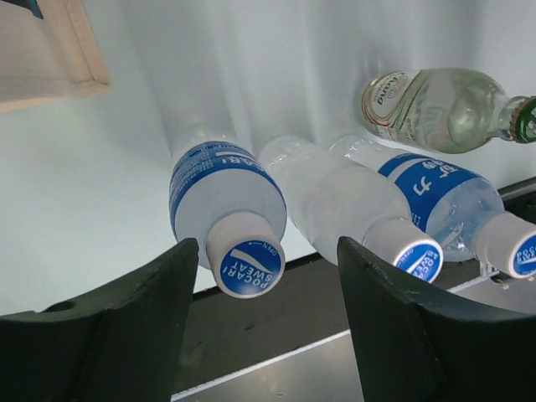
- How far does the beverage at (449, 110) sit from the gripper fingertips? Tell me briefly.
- Estimated at 17.1 cm.
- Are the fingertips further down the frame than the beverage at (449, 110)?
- Yes.
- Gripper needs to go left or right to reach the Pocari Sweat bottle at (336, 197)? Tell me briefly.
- Hmm, right.
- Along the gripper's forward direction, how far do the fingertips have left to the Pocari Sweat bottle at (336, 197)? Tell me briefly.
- 4.1 cm ahead.
